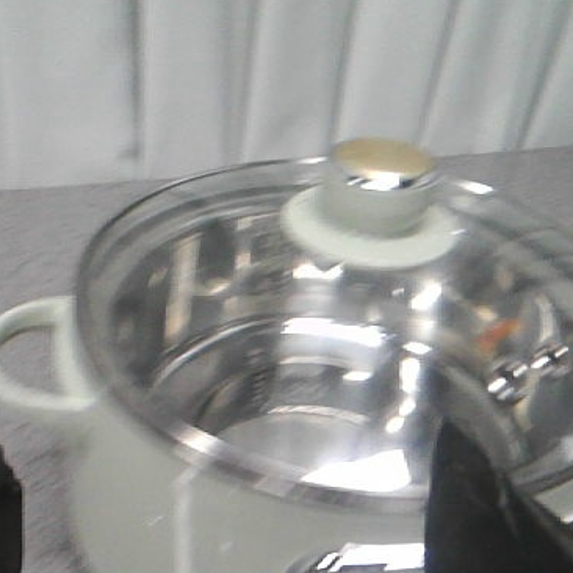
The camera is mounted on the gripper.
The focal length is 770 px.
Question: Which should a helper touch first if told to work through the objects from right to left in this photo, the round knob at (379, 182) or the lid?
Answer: the round knob

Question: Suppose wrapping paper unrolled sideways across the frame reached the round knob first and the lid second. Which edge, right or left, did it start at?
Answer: right

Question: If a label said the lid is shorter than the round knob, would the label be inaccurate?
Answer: yes

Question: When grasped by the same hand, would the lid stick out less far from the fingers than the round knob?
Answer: no

